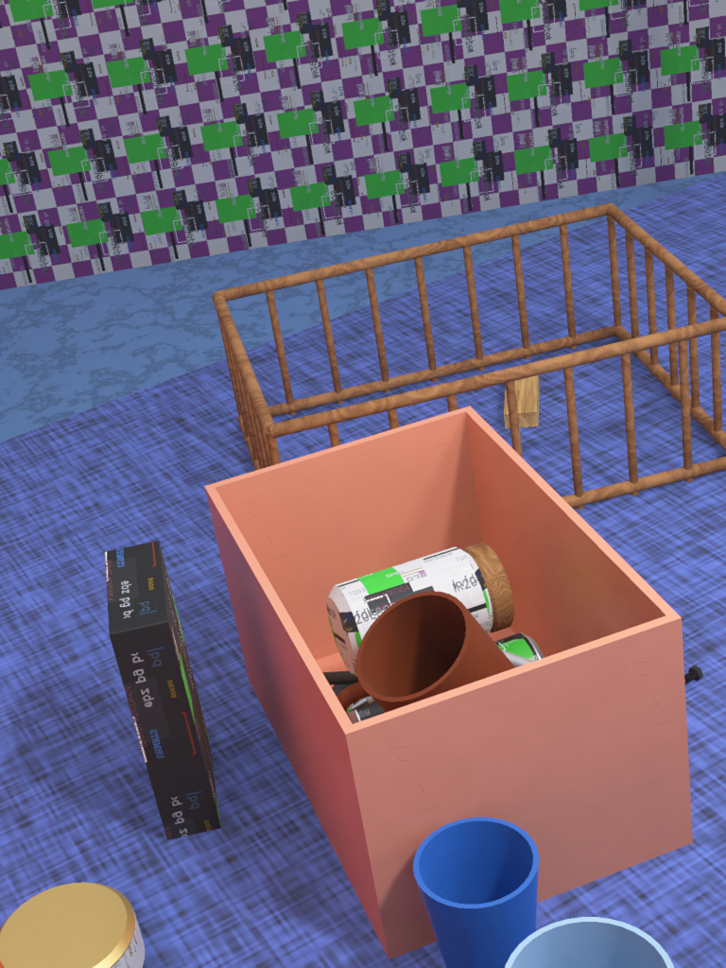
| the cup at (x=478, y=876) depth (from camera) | 34.5 inches |
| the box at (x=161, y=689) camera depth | 37.4 inches |
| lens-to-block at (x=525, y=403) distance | 56.1 inches |
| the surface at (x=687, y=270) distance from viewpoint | 52.0 inches |
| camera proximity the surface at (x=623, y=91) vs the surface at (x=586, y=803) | the surface at (x=586, y=803) |
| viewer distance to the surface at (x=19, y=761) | 43.5 inches |
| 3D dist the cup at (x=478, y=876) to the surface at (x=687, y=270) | 25.1 inches |
